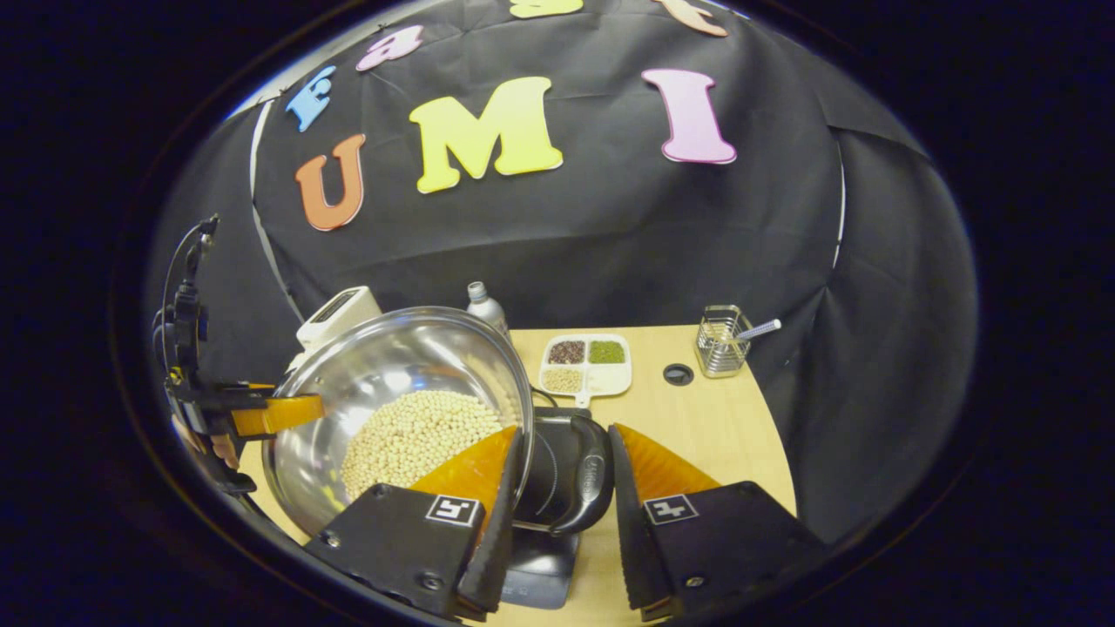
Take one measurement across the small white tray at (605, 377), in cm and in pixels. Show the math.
Physical size ≈ 16.2 cm
Opposite edges: (539, 370), (631, 370)
Size in the image = 631 - 539 = 92 px
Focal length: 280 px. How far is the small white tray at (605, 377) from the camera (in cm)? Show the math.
Distance = focal length · physical size / size in the image = 280 · 16.2 / 92 = 49.3 cm
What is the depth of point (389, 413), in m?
0.22
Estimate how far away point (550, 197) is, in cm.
56.1
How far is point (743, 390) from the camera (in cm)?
38.7
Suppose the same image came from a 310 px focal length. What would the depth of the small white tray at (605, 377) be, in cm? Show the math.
Distance = focal length · physical size / size in the image = 310 · 16.2 / 92 = 54.6 cm
